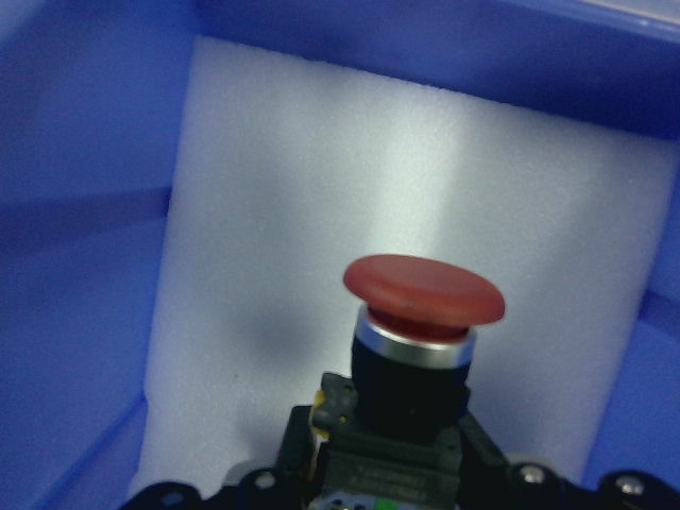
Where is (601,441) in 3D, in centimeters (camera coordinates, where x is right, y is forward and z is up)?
(9.8, 18.6, -7.1)

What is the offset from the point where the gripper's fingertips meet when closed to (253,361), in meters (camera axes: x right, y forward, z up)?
(-0.046, 0.030, 0.017)

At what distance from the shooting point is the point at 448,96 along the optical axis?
17.2 cm

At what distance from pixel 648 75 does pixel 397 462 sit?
0.131 metres

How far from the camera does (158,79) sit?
0.486 feet

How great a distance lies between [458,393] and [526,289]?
7.4 cm

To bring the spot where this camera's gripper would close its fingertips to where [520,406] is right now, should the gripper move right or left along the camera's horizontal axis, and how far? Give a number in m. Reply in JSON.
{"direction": "right", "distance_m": 0.056}

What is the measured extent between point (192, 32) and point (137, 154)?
1.92 inches

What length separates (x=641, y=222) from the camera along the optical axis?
17.6 cm

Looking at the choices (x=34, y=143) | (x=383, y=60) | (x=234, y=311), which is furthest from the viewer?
(x=234, y=311)

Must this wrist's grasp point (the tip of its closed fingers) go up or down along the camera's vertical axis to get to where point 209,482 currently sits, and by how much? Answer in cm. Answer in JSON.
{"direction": "down", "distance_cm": 3.4}

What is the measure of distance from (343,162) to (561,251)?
8.5cm

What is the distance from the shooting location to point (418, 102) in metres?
0.172

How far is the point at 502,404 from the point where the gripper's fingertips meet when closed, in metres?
0.057

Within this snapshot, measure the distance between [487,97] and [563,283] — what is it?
0.238 ft

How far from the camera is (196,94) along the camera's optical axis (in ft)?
0.565

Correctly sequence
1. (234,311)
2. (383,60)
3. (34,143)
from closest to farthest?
1. (34,143)
2. (383,60)
3. (234,311)

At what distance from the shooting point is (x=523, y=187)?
0.576 ft

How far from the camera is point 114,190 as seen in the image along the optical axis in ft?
0.455

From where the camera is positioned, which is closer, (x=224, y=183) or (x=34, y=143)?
(x=34, y=143)

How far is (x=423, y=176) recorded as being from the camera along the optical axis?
176 mm

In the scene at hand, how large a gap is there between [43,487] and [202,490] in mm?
76

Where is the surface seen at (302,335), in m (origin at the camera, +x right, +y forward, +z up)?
(-0.015, 0.188, -0.030)

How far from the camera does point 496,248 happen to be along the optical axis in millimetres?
180

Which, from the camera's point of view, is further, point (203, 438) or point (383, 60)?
point (203, 438)

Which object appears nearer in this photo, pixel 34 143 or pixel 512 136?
pixel 34 143

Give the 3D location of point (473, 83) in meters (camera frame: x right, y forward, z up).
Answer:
(0.044, 0.165, 0.057)
